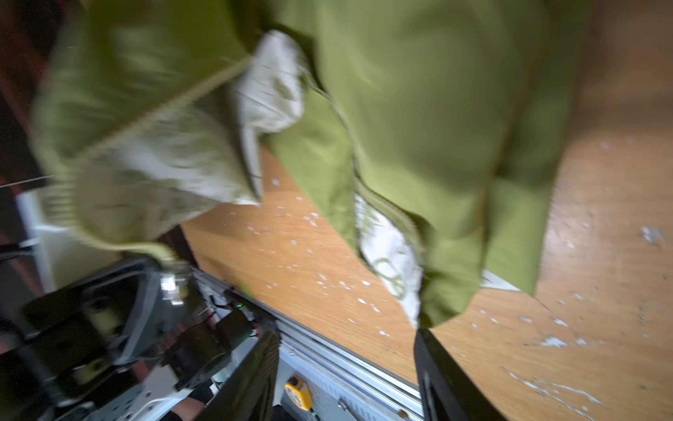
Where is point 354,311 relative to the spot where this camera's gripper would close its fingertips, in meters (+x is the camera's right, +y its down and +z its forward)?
(0.015, 0.069, 0.198)

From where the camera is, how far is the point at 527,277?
0.145 meters

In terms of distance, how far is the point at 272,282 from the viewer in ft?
1.324

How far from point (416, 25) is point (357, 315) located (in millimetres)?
280

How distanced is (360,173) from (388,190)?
0.030m

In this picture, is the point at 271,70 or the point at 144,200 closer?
the point at 144,200

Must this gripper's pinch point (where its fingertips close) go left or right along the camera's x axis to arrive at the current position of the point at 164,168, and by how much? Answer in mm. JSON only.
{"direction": "left", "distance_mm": 106}

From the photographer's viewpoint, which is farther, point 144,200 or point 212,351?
point 212,351

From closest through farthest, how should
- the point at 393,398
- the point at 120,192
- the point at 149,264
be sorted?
the point at 120,192 → the point at 149,264 → the point at 393,398

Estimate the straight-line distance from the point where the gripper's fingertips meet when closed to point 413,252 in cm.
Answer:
6.3

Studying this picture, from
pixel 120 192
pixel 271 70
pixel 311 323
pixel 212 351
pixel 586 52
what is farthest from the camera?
pixel 212 351

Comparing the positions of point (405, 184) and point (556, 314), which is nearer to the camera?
point (405, 184)

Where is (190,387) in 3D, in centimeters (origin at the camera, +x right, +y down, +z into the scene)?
(-24.5, 26.8, 37.6)

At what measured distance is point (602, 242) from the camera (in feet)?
0.419

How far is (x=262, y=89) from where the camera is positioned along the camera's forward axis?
0.179m

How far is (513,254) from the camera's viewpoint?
14.4cm

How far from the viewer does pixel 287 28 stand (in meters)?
0.170

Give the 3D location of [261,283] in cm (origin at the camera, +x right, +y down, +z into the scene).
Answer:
(-15.1, 13.2, 43.7)

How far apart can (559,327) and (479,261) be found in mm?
76

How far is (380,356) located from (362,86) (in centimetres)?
29.5

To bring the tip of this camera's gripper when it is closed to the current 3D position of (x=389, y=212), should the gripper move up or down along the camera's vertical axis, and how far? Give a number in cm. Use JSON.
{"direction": "up", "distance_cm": 4.8}

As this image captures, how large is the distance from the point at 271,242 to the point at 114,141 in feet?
0.861

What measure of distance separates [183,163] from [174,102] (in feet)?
0.124

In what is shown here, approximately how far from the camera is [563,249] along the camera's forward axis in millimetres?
140

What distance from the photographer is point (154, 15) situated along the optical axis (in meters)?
0.118

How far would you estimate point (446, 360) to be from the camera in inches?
2.67

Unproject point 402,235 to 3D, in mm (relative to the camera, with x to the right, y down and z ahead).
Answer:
(35, 15, 141)
